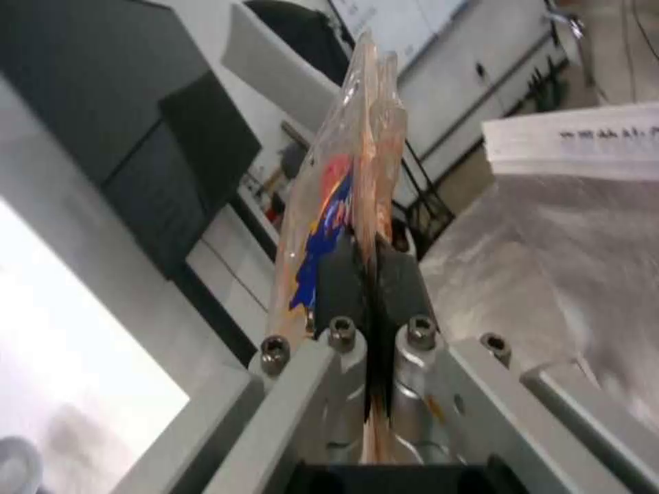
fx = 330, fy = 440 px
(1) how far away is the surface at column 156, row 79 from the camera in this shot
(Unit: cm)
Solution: 105 centimetres.
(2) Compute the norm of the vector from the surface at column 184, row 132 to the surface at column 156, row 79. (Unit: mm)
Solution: 150 millimetres.
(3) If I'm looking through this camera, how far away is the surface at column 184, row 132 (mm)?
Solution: 1061 millimetres.
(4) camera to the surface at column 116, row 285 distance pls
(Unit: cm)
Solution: 82 centimetres.
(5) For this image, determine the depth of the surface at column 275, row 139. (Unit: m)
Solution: 2.80 metres.
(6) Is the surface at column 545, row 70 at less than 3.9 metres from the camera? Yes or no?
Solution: Yes.
